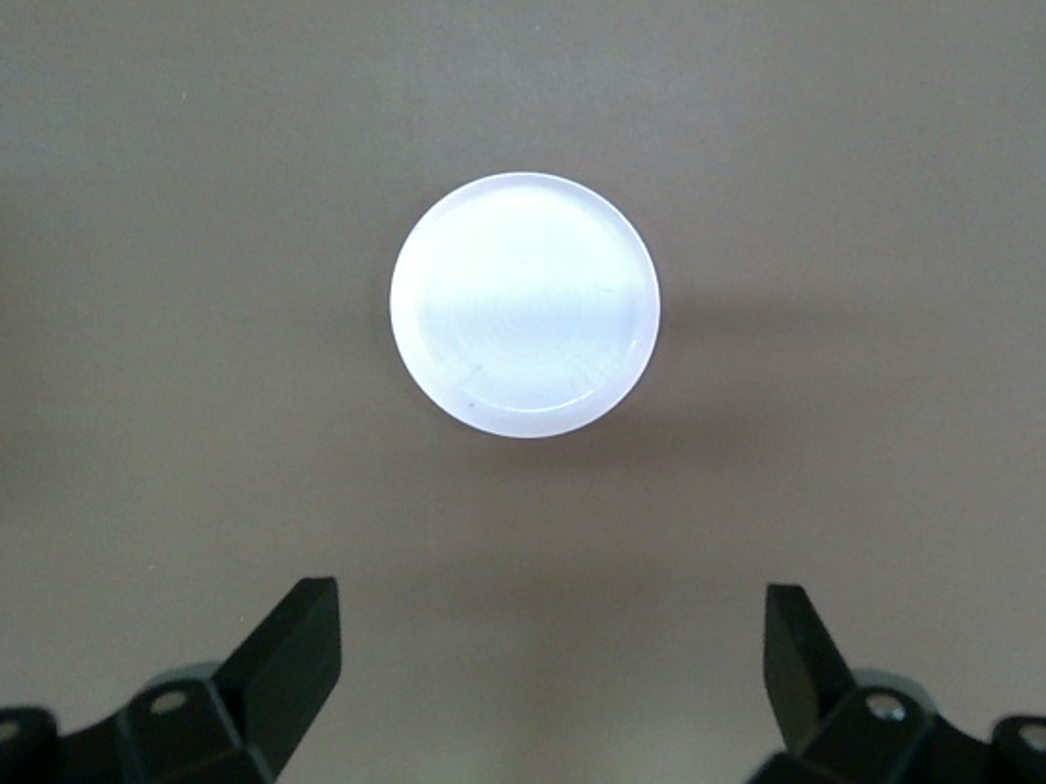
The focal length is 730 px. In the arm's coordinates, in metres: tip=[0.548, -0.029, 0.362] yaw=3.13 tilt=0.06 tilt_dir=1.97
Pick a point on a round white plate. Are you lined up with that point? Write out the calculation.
Round white plate: pixel (523, 299)
Going straight down, the gripper lands at: (574, 334)
Error right in the image ~ -0.034 m
Error up in the image ~ 0.026 m
Image right, in the arm's axes = (cos(yaw), sin(yaw)) = (cos(3.13), sin(3.13)) = (-1.000, 0.012)
Image up, in the arm's axes = (-sin(yaw), cos(yaw)) = (-0.012, -1.000)
Move = error right * image right + error up * image up = -0.034 * (-1.000, 0.012) + 0.026 * (-0.012, -1.000) = (0.034, -0.026) m
Goal = tip + move = (0.548, -0.029) + (0.034, -0.026) = (0.582, -0.055) m
Distance to move = sqrt(0.034**2 + (-0.026)**2) = 0.043 m
Lined up (within 0.02 m)? 0.043 >= 0.02, so no
